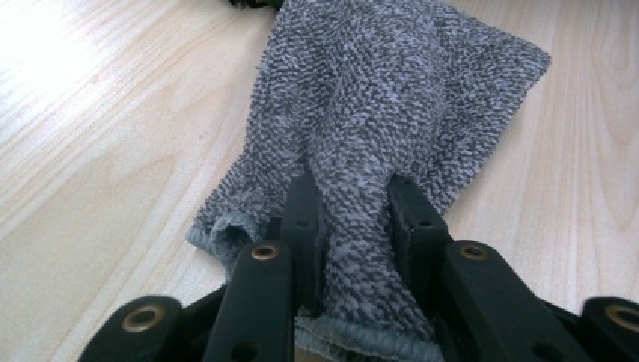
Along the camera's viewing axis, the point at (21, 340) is 9.5 cm out.
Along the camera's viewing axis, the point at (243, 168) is 10.5 cm out.
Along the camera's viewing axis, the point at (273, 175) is 10.4 cm out.
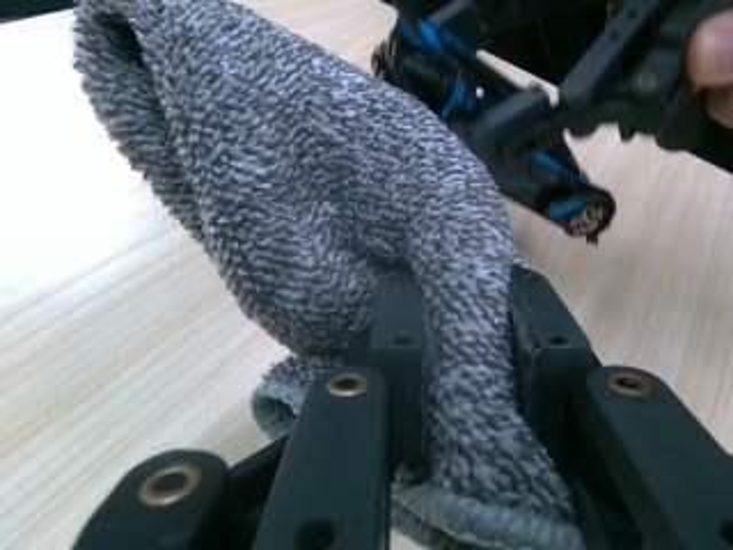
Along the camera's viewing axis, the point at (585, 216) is 22.2 cm out.
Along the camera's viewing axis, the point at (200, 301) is 24.3 cm out.
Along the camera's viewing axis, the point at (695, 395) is 24.6 cm out.
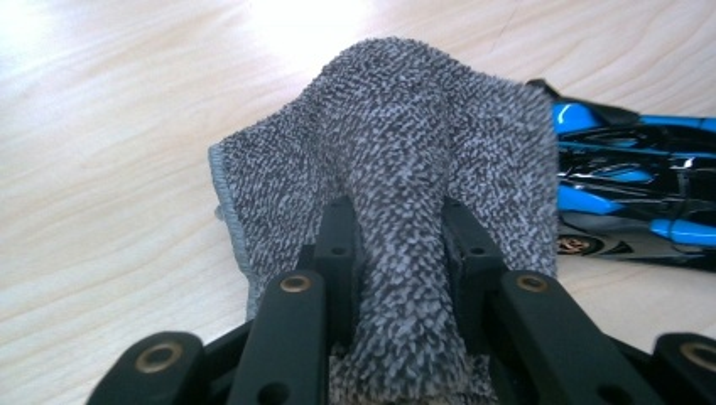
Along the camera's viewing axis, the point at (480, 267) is 6.9 cm out.
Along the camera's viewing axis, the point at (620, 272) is 15.5 cm out.
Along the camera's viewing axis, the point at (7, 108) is 19.6 cm out.
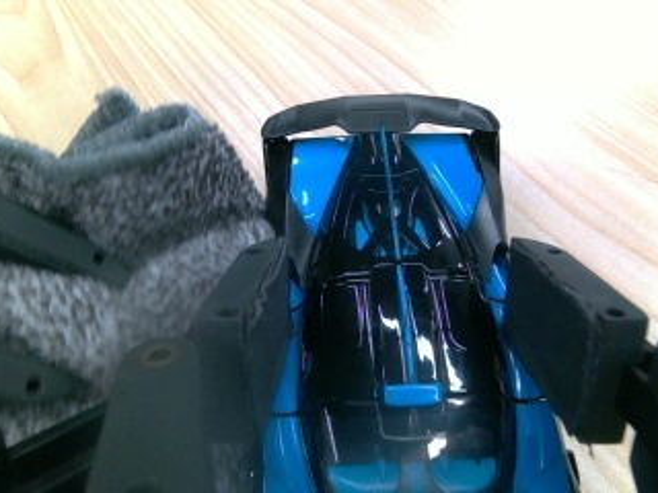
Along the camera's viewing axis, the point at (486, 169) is 12.0 cm out.
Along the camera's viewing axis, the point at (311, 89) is 18.7 cm out.
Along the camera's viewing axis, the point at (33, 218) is 10.6 cm out.
